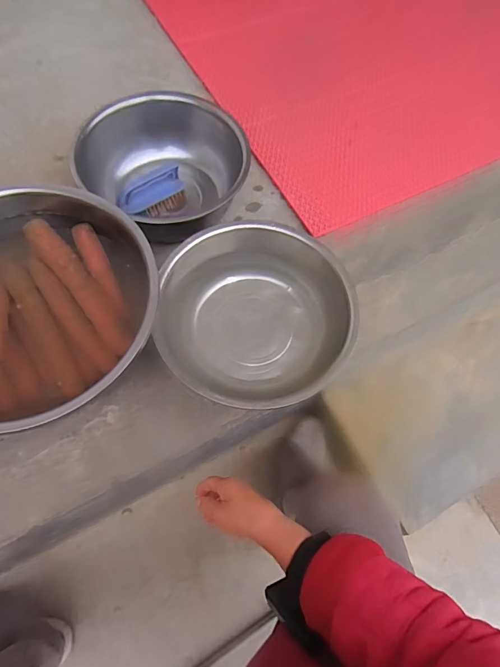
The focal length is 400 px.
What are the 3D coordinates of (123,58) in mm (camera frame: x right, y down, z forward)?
(-288, -625, 917)

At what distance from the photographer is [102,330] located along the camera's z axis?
0.597m

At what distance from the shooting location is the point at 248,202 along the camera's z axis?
2.569 feet

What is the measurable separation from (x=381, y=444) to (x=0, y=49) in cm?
118.9

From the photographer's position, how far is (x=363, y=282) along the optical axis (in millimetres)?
730

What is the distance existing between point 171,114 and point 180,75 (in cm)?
25.9

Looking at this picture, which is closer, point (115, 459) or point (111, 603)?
point (115, 459)

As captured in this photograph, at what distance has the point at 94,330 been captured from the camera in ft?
1.958

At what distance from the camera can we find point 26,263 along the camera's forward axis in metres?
0.612

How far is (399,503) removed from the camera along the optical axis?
2.468 feet

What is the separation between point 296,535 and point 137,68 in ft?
3.225

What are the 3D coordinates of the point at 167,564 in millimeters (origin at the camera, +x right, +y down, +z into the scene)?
(-171, 481, 844)

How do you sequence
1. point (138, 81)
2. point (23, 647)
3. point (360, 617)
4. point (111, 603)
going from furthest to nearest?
point (138, 81), point (111, 603), point (23, 647), point (360, 617)

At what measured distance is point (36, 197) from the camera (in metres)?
0.596

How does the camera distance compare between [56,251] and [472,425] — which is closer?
[56,251]

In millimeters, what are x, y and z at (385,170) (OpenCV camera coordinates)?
(290, -349, 867)

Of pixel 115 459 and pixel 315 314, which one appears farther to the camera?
pixel 315 314

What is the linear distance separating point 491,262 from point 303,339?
428 millimetres

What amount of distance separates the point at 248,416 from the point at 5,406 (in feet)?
1.111

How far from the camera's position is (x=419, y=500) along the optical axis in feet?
2.439

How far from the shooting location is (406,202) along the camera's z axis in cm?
81.0

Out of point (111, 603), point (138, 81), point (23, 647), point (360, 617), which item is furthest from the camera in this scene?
point (138, 81)

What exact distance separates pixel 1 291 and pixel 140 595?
64.3cm
